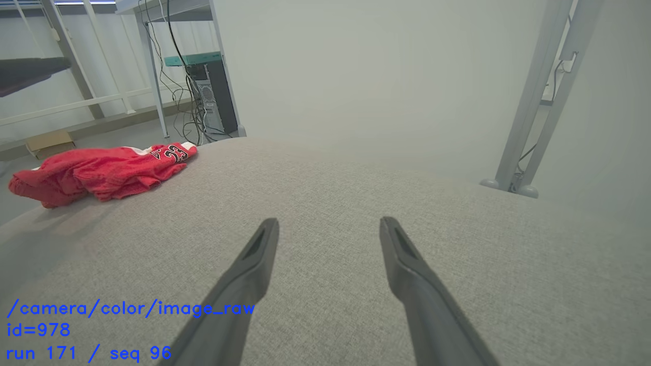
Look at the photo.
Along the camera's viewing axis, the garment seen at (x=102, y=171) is thirty centimetres out.
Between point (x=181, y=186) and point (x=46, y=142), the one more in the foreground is point (x=181, y=186).
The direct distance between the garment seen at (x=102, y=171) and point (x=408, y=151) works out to sixty-two centimetres.
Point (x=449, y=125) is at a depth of fifty-eight centimetres.
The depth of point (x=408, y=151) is sixty-seven centimetres.
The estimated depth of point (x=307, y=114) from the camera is eighty-three centimetres.
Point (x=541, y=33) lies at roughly forty-one centimetres from the camera.
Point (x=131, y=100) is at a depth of two hundred twenty-three centimetres.
